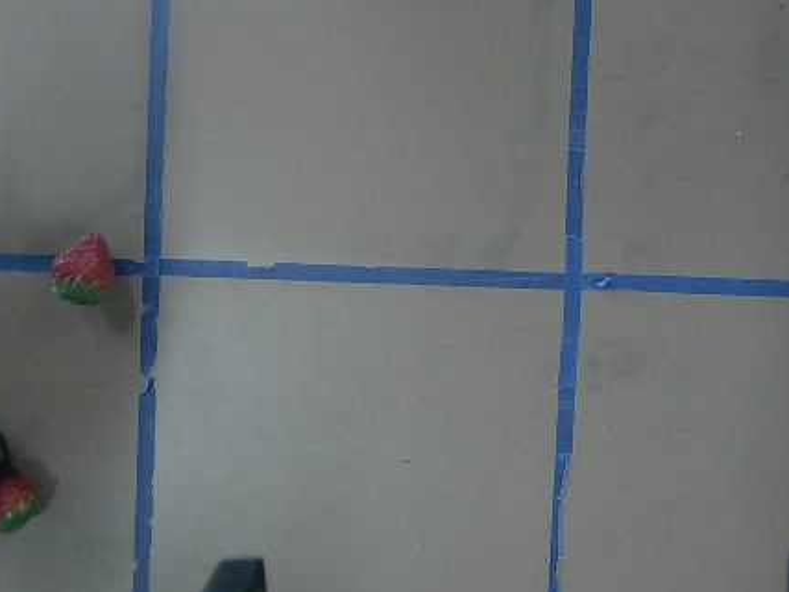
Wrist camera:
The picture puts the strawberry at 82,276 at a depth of 0.471 m.
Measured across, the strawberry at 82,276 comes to 0.036 m.
